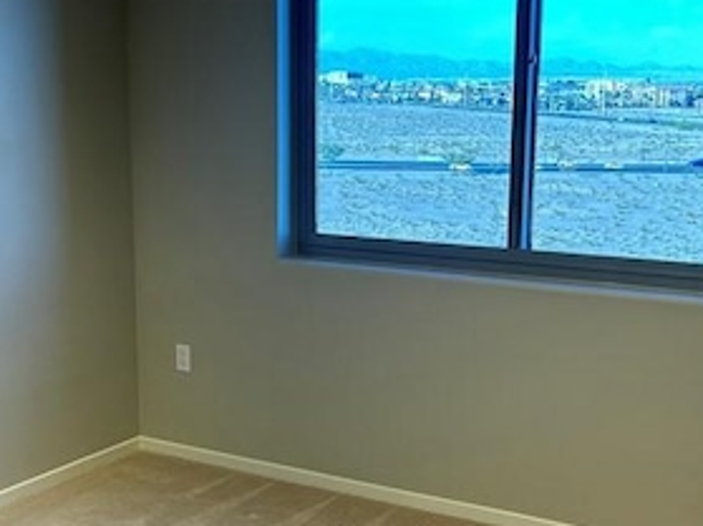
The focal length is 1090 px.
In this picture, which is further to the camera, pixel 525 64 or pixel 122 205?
pixel 122 205

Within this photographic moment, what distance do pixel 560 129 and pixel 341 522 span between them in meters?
1.43

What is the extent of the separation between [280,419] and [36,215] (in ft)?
3.66

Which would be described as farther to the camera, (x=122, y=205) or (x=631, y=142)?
(x=122, y=205)

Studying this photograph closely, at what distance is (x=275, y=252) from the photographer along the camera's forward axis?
12.6 feet

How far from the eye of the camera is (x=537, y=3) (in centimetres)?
339

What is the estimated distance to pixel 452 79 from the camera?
11.8ft

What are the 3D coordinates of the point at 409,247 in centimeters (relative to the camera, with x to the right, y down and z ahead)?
(19, -5, 372)

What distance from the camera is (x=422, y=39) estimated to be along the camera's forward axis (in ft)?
11.8

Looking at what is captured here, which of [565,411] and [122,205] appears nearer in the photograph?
[565,411]

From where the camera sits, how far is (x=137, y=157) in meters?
4.05

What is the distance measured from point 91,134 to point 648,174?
1.91 m

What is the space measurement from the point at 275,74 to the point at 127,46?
0.63 meters

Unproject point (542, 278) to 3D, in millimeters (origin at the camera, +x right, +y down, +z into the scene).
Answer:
(597, 49, 3462)

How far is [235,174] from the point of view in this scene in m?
3.87

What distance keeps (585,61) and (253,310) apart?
4.66 feet

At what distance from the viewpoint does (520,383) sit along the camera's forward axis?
344cm

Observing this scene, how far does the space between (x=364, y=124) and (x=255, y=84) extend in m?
0.40

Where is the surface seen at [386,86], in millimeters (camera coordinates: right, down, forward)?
(116, -590, 3708)

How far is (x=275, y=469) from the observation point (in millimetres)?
3930

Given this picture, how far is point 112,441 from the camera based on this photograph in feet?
13.4
